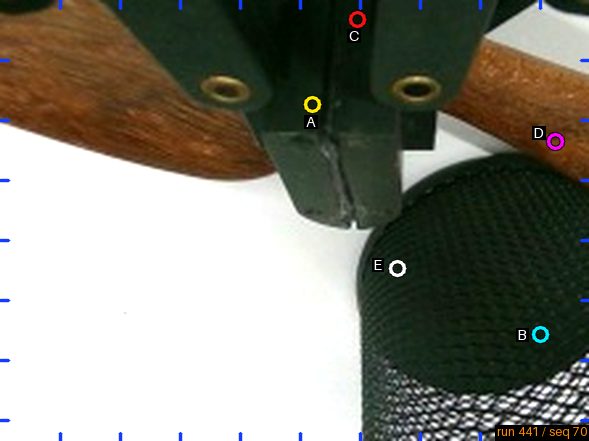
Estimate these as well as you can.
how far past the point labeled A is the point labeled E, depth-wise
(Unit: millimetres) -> 61
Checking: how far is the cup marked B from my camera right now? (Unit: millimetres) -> 89
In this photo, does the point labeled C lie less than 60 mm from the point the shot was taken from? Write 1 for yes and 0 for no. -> 0
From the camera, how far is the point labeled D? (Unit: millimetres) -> 116
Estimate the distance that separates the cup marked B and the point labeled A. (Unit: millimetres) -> 53
